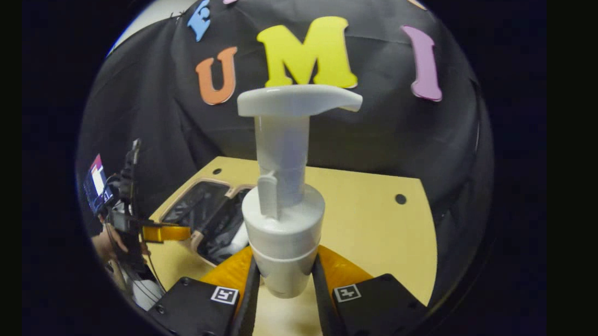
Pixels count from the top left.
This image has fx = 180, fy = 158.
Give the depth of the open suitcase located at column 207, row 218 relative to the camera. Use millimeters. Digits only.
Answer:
500
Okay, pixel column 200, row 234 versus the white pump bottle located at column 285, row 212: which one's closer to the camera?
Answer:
white pump bottle located at column 285, row 212
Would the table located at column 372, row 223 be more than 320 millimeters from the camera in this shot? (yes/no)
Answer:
Yes
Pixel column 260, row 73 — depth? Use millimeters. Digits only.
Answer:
612
